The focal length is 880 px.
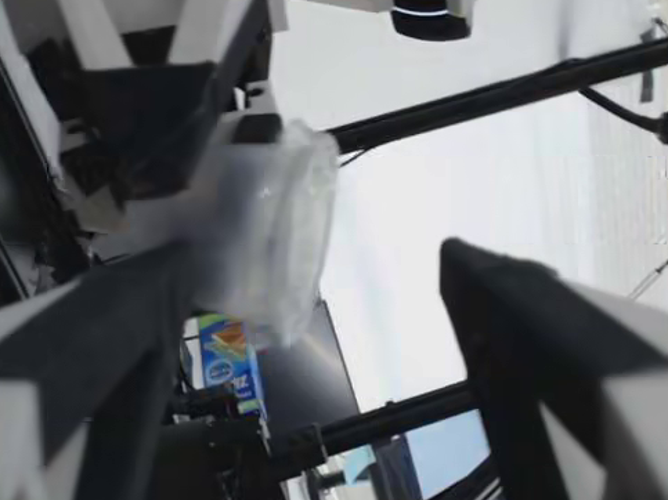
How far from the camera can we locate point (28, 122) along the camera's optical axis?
0.72m

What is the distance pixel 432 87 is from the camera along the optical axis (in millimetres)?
1090

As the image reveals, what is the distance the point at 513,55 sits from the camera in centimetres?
110.8

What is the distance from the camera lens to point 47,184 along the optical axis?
726 millimetres

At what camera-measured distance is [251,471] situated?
2.475 feet

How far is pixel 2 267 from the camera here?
0.57m

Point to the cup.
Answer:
(273, 229)

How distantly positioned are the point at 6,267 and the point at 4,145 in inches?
5.79

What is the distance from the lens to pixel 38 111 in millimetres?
762

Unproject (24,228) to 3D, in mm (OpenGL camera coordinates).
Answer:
(-236, 16, -673)

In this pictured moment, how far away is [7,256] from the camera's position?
579 millimetres

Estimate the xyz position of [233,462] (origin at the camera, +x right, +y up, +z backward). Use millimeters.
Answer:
(-85, -178, -748)
